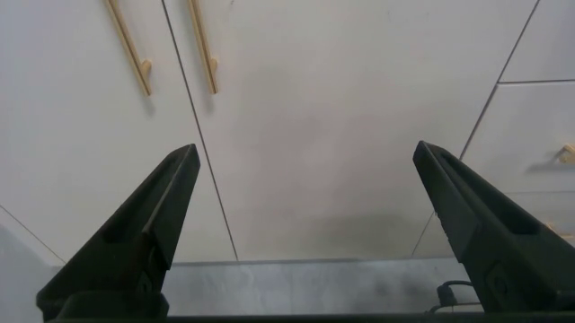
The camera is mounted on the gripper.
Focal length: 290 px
[request] Which one is closer up, the cabinet doors at pixel column 296, row 117 or the spot at column 446, row 276?
[A] the spot at column 446, row 276 [B] the cabinet doors at pixel column 296, row 117
[reply] B
[request] Please report the distance between the lens and the spot at column 41, row 208.
[A] 194.6 cm [B] 52.0 cm [C] 100.6 cm
[reply] B
[request] Distance from camera: which is greater, the spot at column 260, row 66 or the spot at column 195, row 138?
[A] the spot at column 195, row 138 [B] the spot at column 260, row 66
[reply] A
[request] The spot at column 332, row 115 — depth?
[A] 64.0 cm [B] 104.6 cm [C] 39.2 cm
[reply] C
[request] How far apart, point to point, are the spot at column 41, row 208 and the spot at column 226, row 151?
[A] 68.0 cm [B] 37.2 cm
[reply] B
[request] If I'm looking through this camera, how far away is the spot at column 226, row 151?
[A] 14.9 cm [B] 30.3 cm [C] 43.2 cm [D] 21.2 cm
[reply] C
